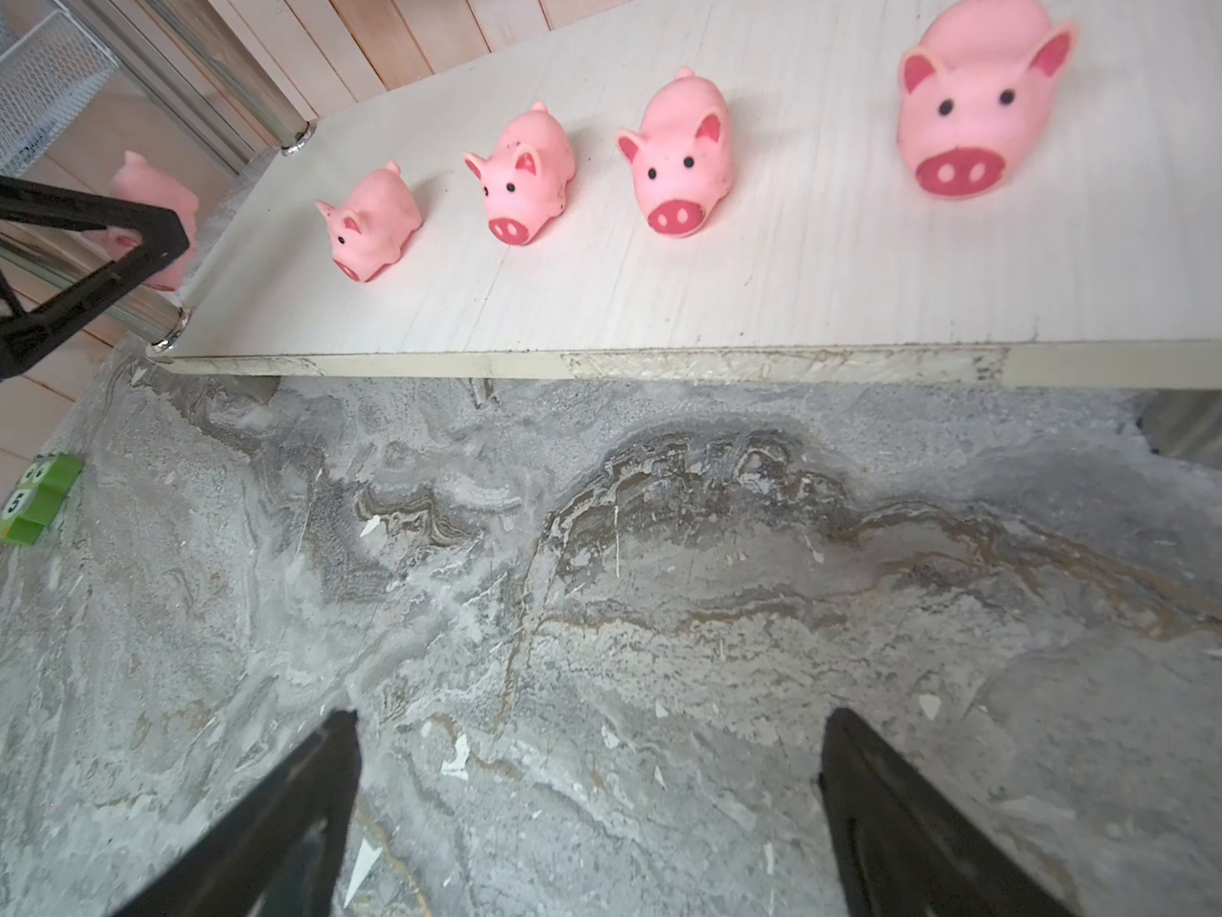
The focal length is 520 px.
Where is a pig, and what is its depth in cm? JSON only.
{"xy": [977, 78], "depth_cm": 12.1}
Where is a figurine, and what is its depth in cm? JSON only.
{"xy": [524, 176], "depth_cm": 19.2}
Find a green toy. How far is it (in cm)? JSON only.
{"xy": [34, 501], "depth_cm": 42.9}
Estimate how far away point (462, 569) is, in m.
0.234
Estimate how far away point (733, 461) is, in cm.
20.3
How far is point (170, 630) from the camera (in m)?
0.302
